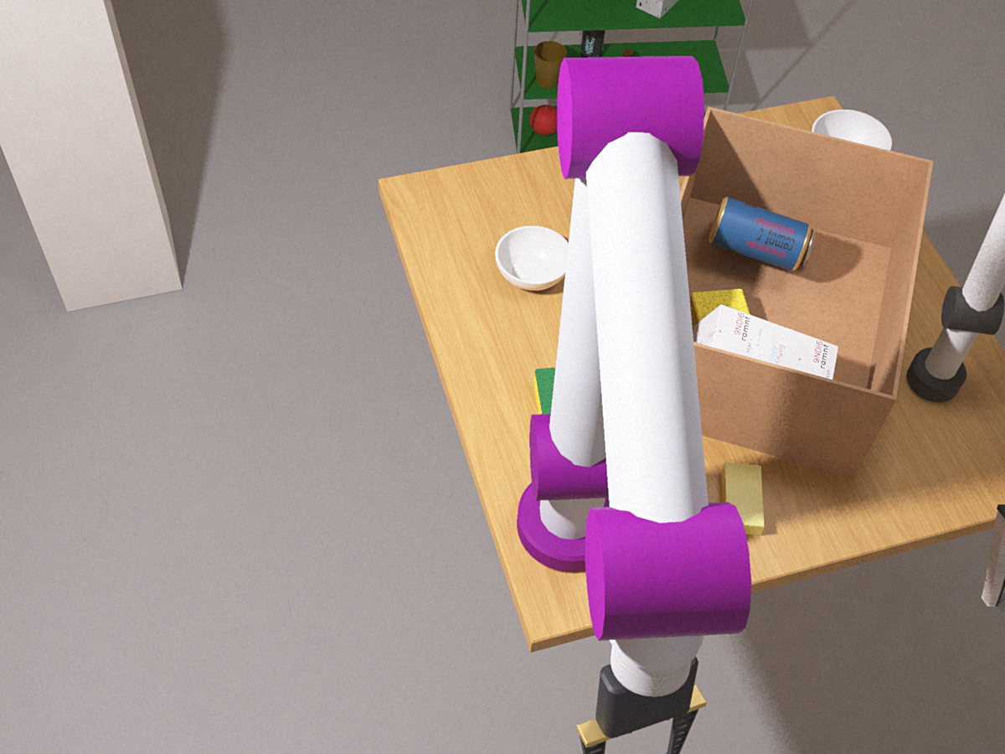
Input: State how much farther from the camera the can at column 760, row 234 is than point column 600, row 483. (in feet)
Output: 1.0ft
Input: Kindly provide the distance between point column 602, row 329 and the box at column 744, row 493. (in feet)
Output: 2.0ft
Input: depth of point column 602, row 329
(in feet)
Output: 3.0ft
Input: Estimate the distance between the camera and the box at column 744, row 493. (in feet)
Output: 4.7ft
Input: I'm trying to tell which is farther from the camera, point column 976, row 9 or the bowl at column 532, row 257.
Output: point column 976, row 9
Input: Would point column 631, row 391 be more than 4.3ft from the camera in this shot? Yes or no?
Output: no
